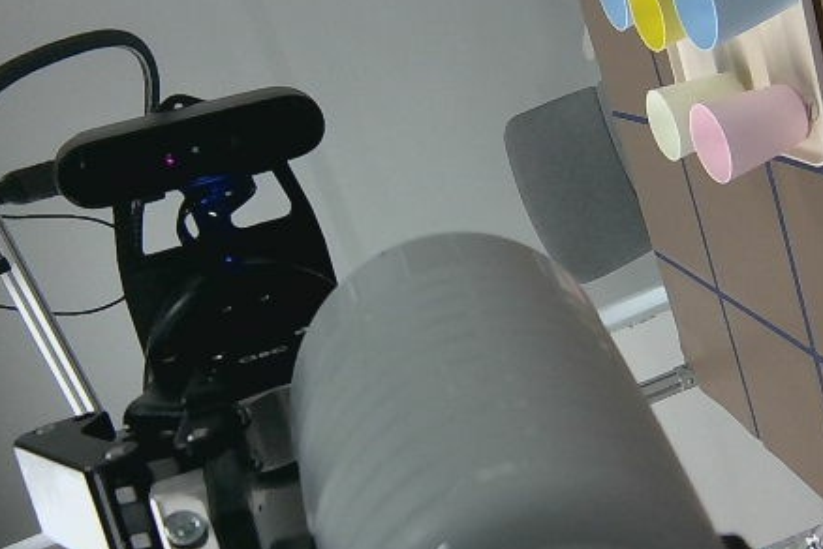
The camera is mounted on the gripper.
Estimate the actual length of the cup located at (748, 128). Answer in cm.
Probably 10.1cm.
